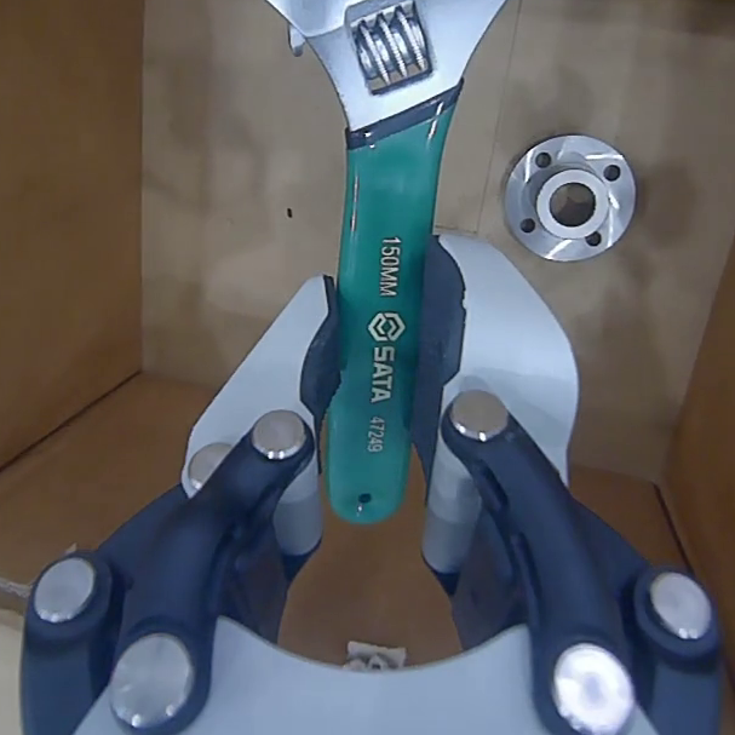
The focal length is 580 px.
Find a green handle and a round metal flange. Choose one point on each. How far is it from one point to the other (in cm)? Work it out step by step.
Green handle: pixel (394, 173), depth ≈ 11.4 cm
Round metal flange: pixel (572, 187), depth ≈ 26.7 cm
Offset in the image plane ≈ 8.8 cm
Depth offset = 26.7 - 11.4 = 15.3 cm
Straight-line distance = sqrt(offset in the image plane^2 + depth offset^2) = sqrt(8.8^2 + 15.3^2) = 17.7 cm
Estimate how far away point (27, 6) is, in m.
0.217
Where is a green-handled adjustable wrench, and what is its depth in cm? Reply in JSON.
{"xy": [394, 22], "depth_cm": 10.4}
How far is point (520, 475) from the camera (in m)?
0.080
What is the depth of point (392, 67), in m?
0.107
